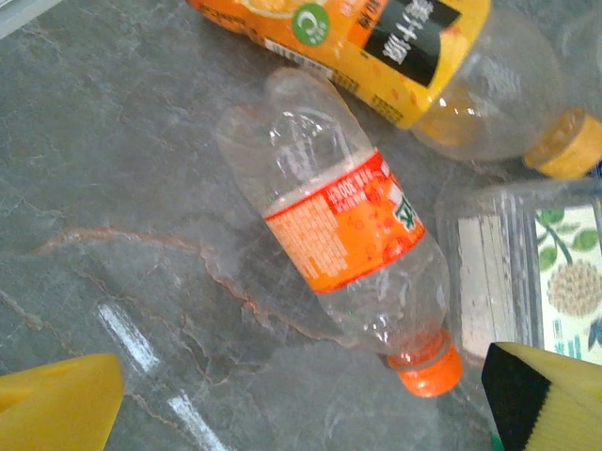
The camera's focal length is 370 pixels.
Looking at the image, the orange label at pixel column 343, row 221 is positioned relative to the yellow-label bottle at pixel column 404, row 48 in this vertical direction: down.
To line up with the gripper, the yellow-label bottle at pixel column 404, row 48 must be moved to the left in this image.
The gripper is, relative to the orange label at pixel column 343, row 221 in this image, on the left.
